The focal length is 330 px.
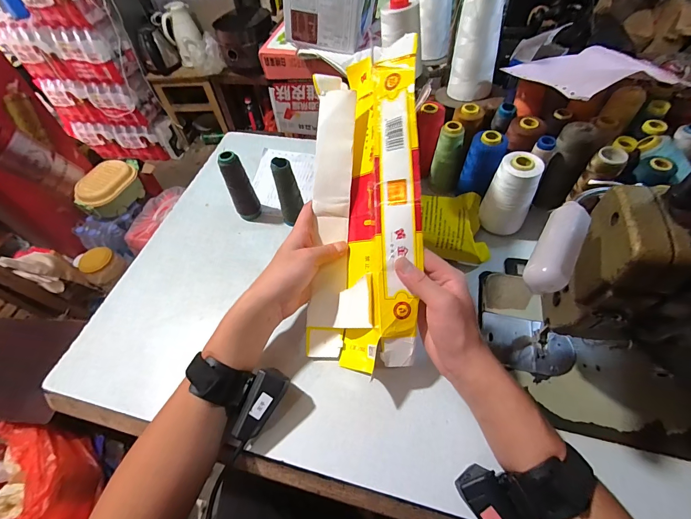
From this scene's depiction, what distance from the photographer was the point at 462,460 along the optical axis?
326 mm

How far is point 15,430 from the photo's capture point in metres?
0.727

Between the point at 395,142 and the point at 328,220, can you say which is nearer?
the point at 395,142

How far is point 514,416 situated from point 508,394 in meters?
0.017

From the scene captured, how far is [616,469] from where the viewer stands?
12.67 inches

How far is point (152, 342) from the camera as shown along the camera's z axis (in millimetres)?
415

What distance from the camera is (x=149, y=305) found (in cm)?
44.5

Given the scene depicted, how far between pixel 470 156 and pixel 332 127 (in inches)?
8.46

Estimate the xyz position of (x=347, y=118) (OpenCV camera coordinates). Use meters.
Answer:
(0.002, -0.163, 0.384)

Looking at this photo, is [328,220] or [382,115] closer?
[382,115]

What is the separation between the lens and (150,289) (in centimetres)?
46.0

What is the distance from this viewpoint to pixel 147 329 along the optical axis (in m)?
0.425

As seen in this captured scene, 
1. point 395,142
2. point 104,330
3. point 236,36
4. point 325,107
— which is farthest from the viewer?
point 236,36

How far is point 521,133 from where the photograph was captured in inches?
18.26

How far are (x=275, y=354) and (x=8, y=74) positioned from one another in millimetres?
1390

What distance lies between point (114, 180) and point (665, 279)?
1.585 m

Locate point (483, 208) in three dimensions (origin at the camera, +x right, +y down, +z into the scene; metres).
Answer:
(0.197, -0.072, 0.472)

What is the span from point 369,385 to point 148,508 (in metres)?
0.226

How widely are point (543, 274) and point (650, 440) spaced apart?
0.274 m

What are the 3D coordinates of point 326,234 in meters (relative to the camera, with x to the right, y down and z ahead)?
(-0.023, -0.031, 0.404)

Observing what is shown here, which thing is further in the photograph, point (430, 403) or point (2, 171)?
point (2, 171)

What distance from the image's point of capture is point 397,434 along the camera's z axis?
343 mm

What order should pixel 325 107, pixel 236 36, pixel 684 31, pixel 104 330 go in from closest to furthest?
pixel 325 107 → pixel 104 330 → pixel 684 31 → pixel 236 36
